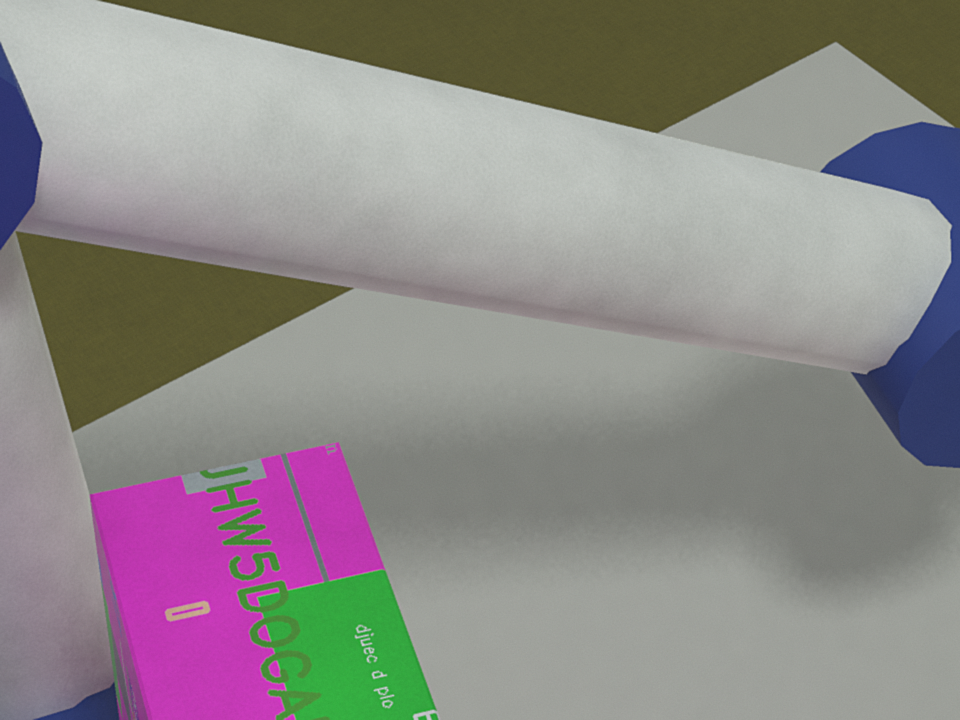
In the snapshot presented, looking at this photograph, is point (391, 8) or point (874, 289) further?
point (391, 8)

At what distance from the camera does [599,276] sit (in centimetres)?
63.7

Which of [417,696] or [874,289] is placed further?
[874,289]

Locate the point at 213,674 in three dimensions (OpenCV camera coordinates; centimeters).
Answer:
(-5.7, 6.8, 51.5)

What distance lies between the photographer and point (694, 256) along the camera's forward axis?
0.65 meters

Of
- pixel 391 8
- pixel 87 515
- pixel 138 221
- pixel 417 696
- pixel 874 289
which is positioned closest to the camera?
pixel 417 696

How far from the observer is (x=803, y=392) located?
0.99 meters

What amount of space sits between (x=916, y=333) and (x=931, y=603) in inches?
9.26

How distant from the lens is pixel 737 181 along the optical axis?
26.21 inches

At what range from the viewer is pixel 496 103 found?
624mm

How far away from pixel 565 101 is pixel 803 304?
1.72 metres

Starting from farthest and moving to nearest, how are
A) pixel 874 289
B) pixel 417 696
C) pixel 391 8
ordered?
pixel 391 8
pixel 874 289
pixel 417 696

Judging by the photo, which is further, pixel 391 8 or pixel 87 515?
pixel 391 8

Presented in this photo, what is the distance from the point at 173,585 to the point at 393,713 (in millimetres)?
60

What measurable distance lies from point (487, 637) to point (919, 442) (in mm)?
228

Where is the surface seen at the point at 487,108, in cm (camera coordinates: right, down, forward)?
(0.2, -6.5, 61.9)

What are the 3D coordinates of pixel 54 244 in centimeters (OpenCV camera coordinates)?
(-39.4, -10.7, 221.8)

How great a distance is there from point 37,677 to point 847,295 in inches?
9.94

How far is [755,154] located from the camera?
3.606ft

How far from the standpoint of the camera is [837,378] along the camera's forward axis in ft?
3.28

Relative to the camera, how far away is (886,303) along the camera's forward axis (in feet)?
2.29

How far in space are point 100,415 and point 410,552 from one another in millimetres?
1181

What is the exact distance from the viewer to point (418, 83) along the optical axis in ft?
2.00
